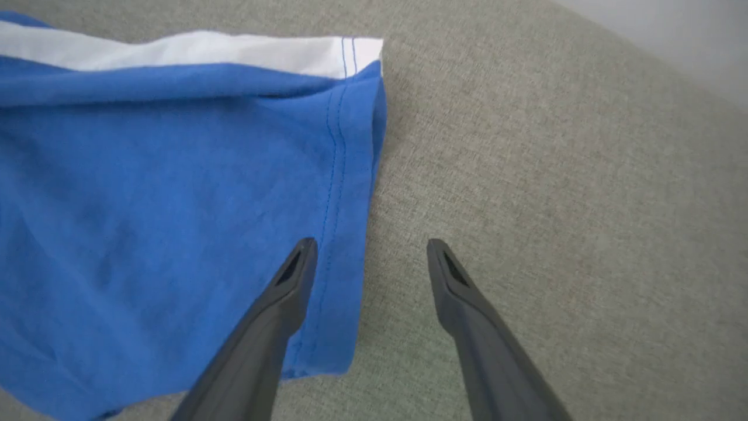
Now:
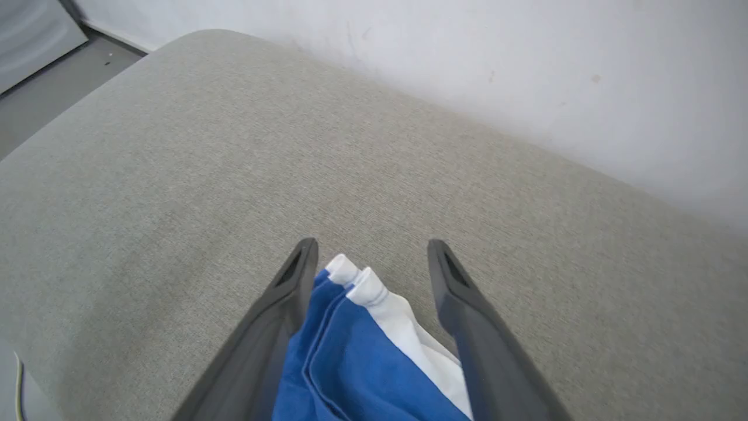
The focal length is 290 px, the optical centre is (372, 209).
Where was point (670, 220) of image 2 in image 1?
[692, 96]
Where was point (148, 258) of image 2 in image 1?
out of view
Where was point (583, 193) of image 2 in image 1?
[575, 52]
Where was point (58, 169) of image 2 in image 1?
out of view
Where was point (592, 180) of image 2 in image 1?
[590, 31]
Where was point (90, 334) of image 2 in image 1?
out of view
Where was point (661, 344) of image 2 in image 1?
[667, 291]
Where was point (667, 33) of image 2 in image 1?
out of view
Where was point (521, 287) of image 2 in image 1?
[463, 223]
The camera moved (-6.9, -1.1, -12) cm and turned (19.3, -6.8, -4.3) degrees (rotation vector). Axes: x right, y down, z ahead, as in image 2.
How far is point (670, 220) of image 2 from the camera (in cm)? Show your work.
In image 1: (692, 96)
Lens distortion: too large to triangulate
Depth by eye ≈ 29.2 cm
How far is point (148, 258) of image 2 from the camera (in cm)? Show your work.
In image 1: out of view, so can't triangulate
Depth by eye ≈ 26.5 cm
